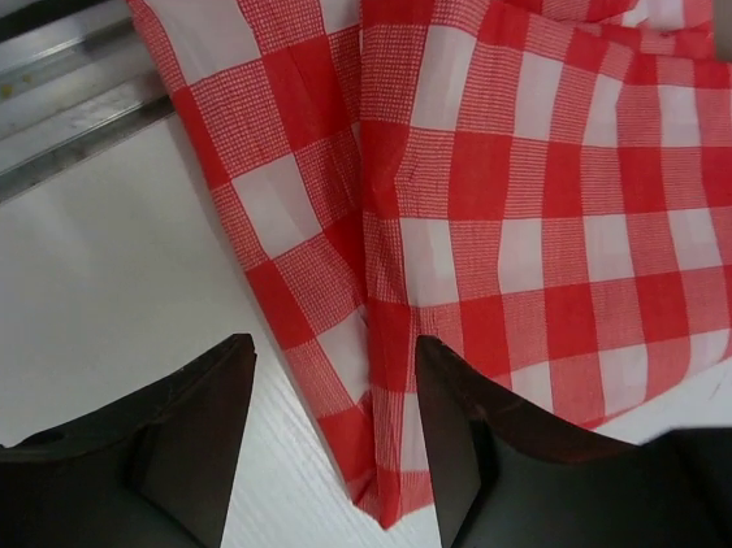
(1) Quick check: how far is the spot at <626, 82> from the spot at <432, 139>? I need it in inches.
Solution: 5.1
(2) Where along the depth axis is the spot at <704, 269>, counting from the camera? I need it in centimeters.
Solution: 25.6
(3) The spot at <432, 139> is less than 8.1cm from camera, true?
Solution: No
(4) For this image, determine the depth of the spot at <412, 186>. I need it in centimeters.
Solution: 17.8
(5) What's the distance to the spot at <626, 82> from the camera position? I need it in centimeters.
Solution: 24.1
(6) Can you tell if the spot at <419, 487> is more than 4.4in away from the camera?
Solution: Yes
